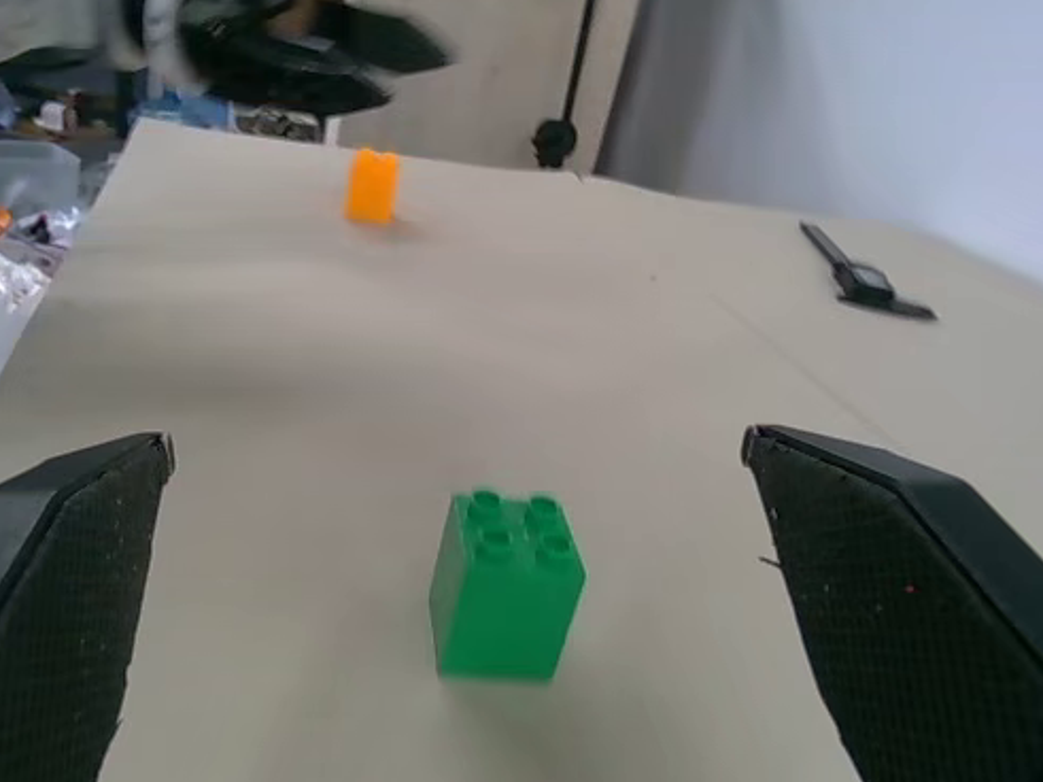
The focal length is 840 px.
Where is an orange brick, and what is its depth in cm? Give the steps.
Location: (372, 183)
Opposite edges: (346, 184), (399, 190)
Apparent size = √((399 - 346)² + (190 - 184)²) = 53 px
Physical size ≈ 3.6 cm
Depth = focal length · physical size / apparent size = 840 · 3.6 / 53 = 57.1 cm
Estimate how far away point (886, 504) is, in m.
0.08
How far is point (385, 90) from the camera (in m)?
0.36
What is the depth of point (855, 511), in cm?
8.1
